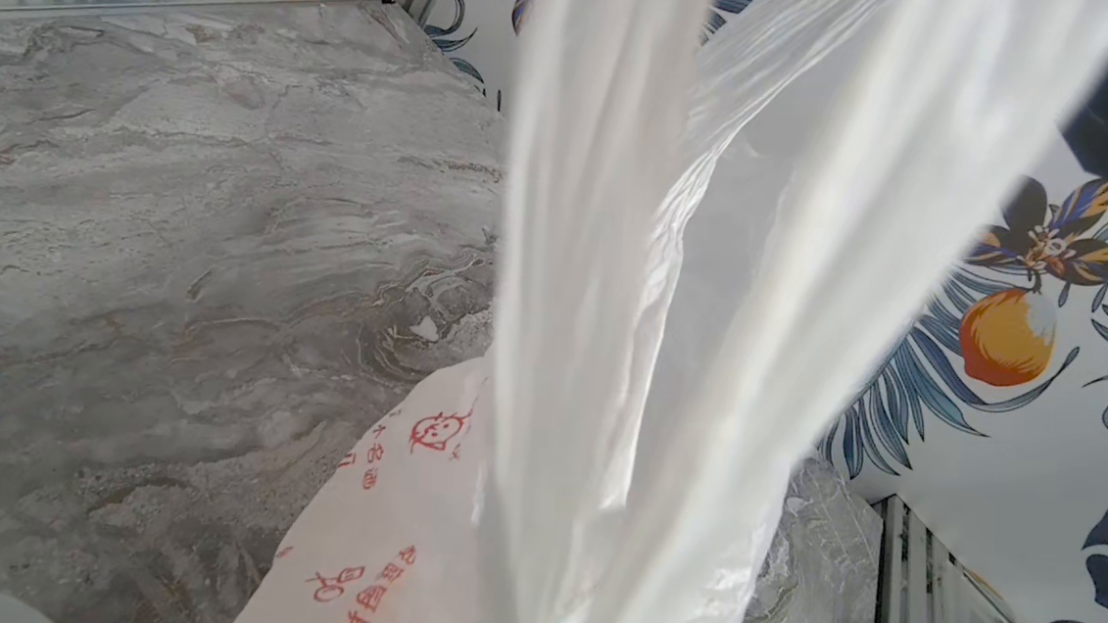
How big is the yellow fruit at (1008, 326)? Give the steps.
Actual size: about 8.3 cm
Endpoints: (1008, 290), (1008, 386)
Size in pixels = 386 - 290 = 96 px
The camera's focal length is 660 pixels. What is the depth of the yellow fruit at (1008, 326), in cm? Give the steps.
Depth = focal length * actual size / size in pixels = 660 * 8.3 / 96 = 57.1 cm
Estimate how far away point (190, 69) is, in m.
0.472
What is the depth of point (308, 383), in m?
0.375
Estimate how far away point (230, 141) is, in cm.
45.3
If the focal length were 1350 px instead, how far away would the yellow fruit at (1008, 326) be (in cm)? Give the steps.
Depth = focal length * actual size / size in pixels = 1350 * 8.3 / 96 = 116.7 cm
